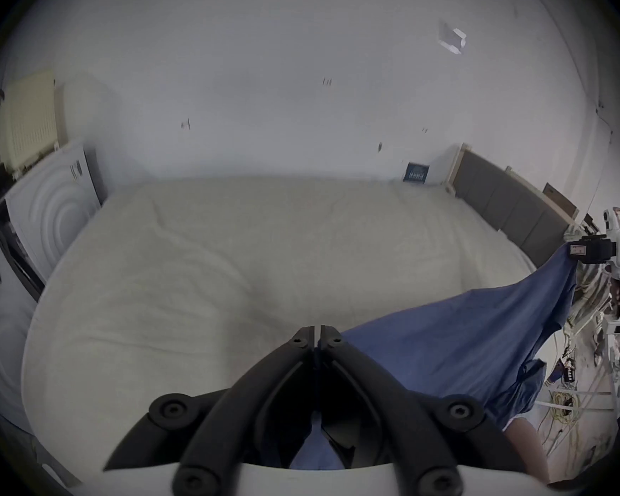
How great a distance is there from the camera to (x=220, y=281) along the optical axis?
0.426m

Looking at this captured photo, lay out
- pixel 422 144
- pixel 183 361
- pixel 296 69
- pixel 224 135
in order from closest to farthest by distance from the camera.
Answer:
pixel 183 361 → pixel 296 69 → pixel 224 135 → pixel 422 144

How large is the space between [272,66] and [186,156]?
58.1 centimetres

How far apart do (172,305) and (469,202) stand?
142.9 cm

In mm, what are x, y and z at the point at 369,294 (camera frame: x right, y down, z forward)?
(138, 110, 453)

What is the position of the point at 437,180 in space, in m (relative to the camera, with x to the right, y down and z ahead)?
(0.871, -0.452, 1.147)

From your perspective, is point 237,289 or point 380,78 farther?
point 380,78

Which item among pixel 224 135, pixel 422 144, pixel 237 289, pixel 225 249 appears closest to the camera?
pixel 237 289

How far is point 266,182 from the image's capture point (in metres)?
0.837

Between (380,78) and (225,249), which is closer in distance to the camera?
(225,249)

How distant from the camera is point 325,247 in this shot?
1.826 feet

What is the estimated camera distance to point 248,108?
2.396ft

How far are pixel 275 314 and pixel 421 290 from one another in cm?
37.4

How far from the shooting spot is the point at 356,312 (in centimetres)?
41.6

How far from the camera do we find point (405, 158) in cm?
101.3

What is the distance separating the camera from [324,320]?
0.395 metres

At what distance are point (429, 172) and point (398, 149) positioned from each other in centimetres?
31.2

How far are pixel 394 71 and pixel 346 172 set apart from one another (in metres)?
0.616

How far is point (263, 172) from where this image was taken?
3.121 ft

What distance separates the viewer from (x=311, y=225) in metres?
0.627

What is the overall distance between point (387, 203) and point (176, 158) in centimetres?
102.9

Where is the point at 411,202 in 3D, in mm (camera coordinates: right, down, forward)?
(483, -215, 863)

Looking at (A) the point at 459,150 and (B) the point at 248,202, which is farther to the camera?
(A) the point at 459,150
